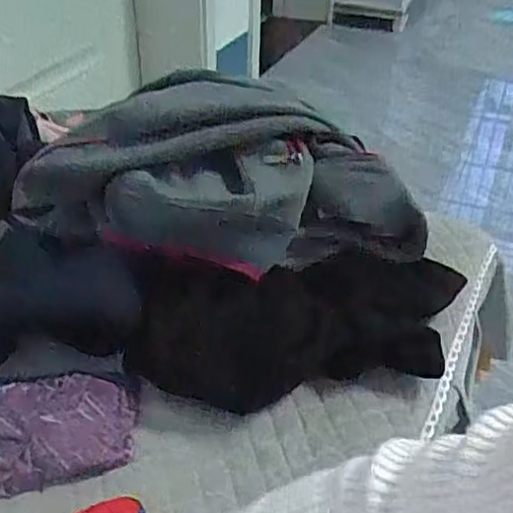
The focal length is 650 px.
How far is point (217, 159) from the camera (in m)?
0.581
